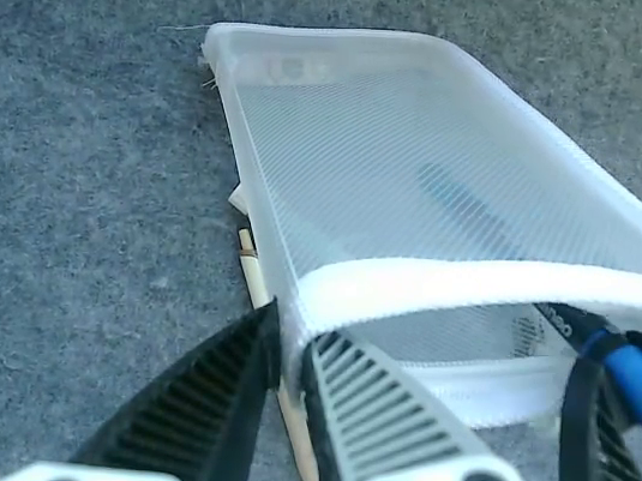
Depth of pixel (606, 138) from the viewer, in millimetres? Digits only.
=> 310
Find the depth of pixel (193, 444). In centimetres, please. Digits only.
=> 9.0
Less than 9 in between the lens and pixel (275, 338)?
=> Yes.
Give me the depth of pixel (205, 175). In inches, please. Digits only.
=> 11.4
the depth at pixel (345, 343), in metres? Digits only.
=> 0.118
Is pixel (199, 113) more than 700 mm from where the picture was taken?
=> No.
